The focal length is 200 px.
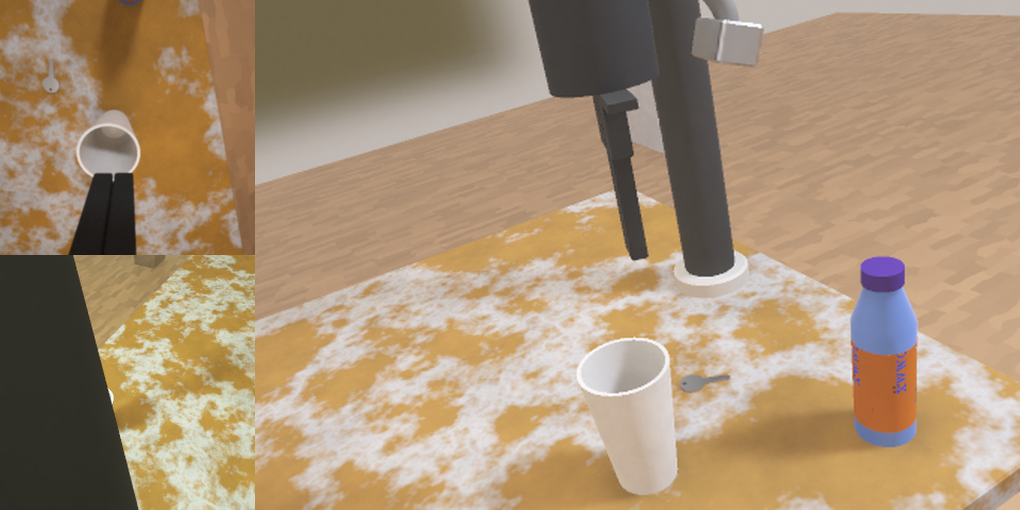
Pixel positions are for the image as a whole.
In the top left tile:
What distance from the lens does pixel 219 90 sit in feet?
3.171

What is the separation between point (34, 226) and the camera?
1.284 feet

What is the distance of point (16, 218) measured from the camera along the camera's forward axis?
385 mm

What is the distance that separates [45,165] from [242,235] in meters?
1.419

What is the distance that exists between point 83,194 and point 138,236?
14.5 cm

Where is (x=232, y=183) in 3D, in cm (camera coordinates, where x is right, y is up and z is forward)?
(61.3, -32.8, 113.6)

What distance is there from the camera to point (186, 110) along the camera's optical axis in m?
0.321

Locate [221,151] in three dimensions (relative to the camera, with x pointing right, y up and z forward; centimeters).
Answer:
(16.7, -4.3, 34.5)

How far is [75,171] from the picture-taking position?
355 millimetres

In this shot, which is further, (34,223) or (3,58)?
(34,223)

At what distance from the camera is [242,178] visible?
44.30 inches

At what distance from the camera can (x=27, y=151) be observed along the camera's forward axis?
0.342 metres

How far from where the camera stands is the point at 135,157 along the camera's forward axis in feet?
0.765

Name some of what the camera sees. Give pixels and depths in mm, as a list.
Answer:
- cup [109, 145]: 306 mm
- key [51, 79]: 303 mm

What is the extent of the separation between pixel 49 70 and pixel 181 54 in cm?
19.7

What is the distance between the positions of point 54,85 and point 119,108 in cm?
10.3
